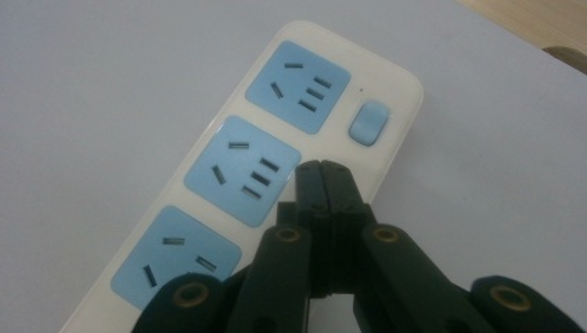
> Can you work out the 3D position of the small blue switch relative to the camera? Please use x right, y down, z forward and give the numbers in mm.
31, -18, 124
> What are the camera-frame x, y, z coordinates of the strip, in mm? The axes are x right, y down, z forward.
-7, 1, 118
